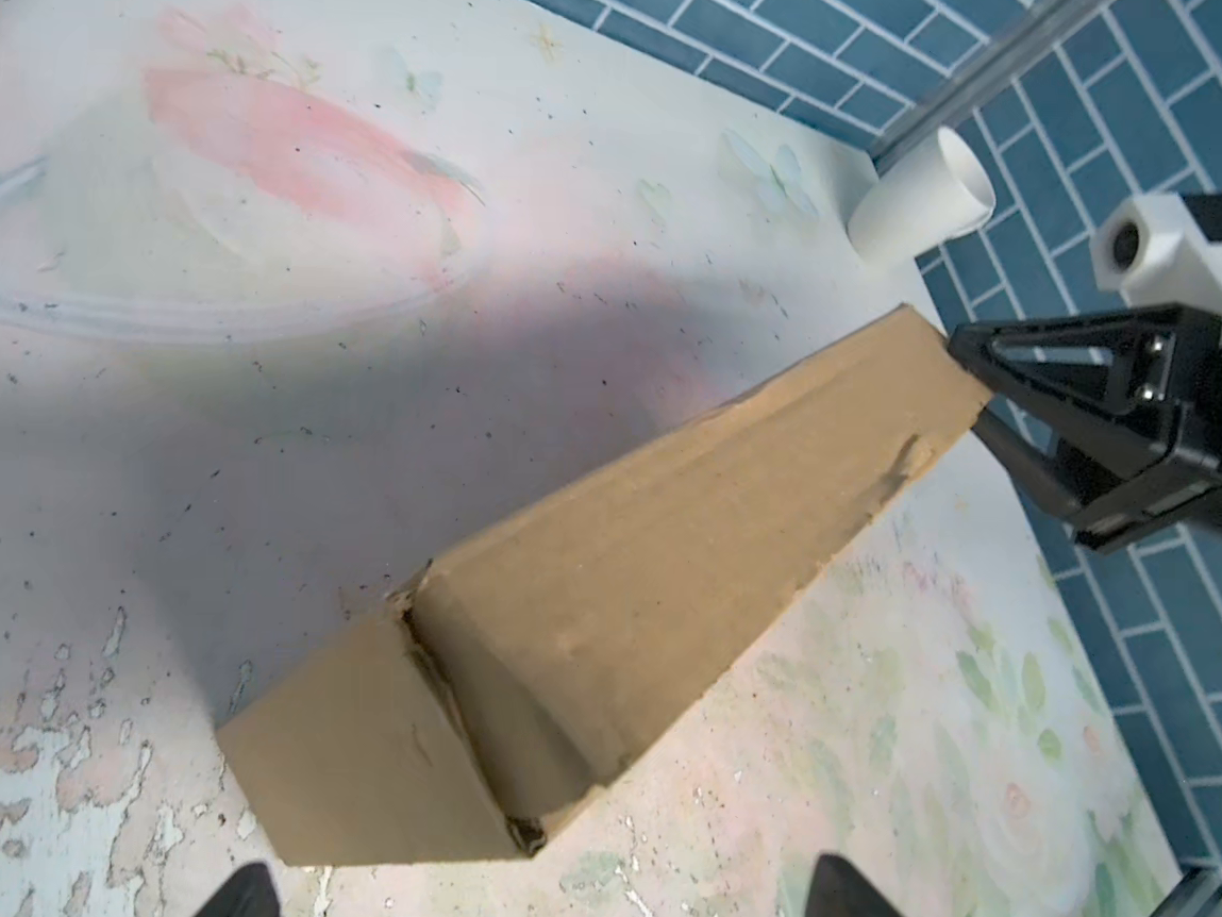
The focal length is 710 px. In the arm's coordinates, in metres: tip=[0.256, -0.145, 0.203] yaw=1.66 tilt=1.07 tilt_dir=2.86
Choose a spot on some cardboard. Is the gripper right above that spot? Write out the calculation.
Cardboard: pixel (439, 739)
Going straight down, the gripper lands at: (215, 871)
Gap right in the image ≈ 0.004 m
Gap up in the image ≈ 0.020 m
Image right, in the arm's axes = (cos(yaw), sin(yaw)) = (cos(1.66), sin(1.66)) = (-0.089, 0.996)
Image up, in the arm's axes = (-sin(yaw), cos(yaw)) = (-0.996, -0.089)
Move = gap right × image right + gap up × image up = 0.004 × (-0.089, 0.996) + 0.020 × (-0.996, -0.089) = (-0.020, 0.002) m
Goal = tip + move = (0.256, -0.145) + (-0.020, 0.002) = (0.236, -0.143) m
Length of the move = √((-0.020)² + 0.002²) = 0.02010 m
Lined up (within 0.02 m)? 0.02010 ≥ 0.02, so no
